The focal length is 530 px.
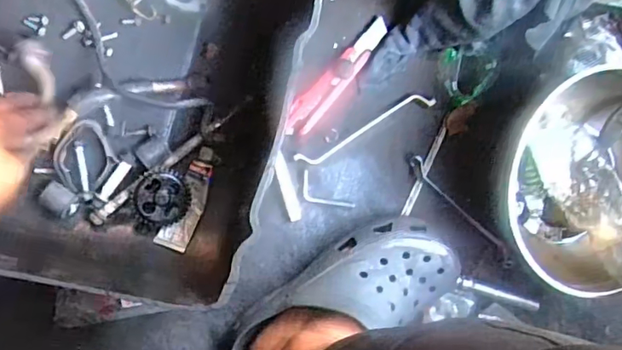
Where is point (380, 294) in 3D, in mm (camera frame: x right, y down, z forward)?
(75, 128, 564)

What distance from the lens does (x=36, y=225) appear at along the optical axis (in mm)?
526

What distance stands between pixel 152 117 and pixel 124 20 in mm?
102

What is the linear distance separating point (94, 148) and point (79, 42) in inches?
4.25

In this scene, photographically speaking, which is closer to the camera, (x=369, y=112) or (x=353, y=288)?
(x=353, y=288)

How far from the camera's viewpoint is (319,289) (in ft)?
1.87

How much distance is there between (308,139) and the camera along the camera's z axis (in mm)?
600

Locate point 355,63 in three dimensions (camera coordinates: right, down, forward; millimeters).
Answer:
(51, -127, 599)

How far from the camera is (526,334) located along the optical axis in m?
0.27

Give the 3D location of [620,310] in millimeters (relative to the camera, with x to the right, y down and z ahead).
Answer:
(408, 178, 684)

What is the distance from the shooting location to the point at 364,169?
2.035 ft

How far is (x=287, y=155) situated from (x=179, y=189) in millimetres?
125

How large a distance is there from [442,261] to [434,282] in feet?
0.09

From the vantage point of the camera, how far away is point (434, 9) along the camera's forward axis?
0.58 metres

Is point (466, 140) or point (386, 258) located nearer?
point (386, 258)

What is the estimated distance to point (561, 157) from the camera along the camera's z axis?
0.61 meters

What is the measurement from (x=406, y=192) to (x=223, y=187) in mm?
215

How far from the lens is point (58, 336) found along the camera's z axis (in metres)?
0.55

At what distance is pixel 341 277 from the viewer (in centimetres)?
57.0

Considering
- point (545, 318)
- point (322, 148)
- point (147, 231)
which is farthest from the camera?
point (545, 318)

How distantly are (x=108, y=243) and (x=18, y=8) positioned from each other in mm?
251

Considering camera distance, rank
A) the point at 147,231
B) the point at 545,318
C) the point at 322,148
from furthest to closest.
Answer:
the point at 545,318
the point at 322,148
the point at 147,231

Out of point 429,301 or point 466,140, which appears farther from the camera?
point 466,140
